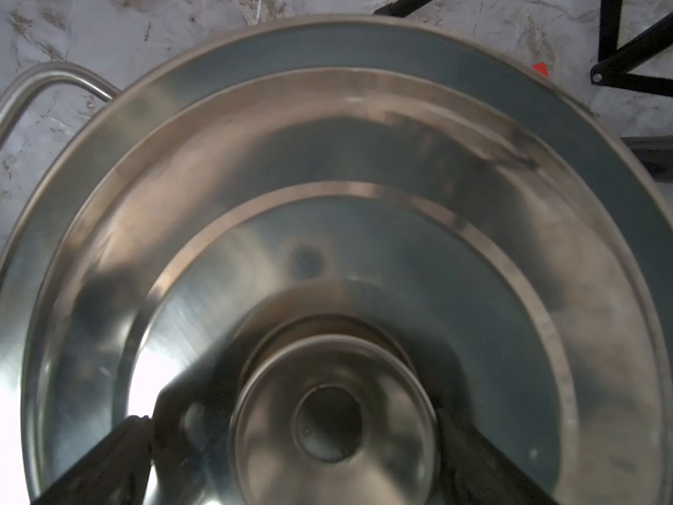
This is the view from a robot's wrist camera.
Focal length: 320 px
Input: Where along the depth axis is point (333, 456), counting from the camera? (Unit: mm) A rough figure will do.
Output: 96 mm
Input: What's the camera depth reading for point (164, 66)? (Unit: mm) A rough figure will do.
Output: 99 mm
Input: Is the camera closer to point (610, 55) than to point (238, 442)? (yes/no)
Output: No
